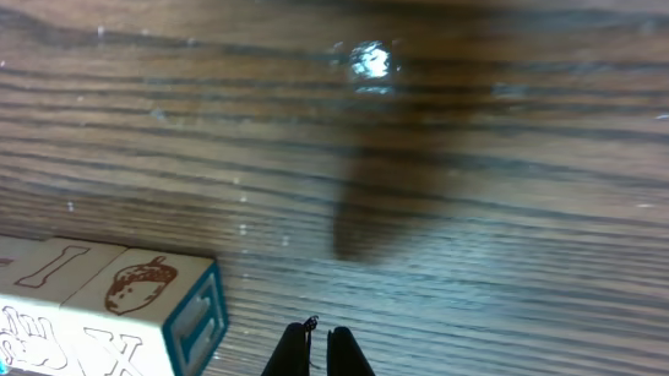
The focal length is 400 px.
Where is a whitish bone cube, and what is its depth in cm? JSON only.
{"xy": [143, 317], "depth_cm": 9.8}
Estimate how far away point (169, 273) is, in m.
0.114
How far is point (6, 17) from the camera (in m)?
0.100
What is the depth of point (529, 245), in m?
0.096
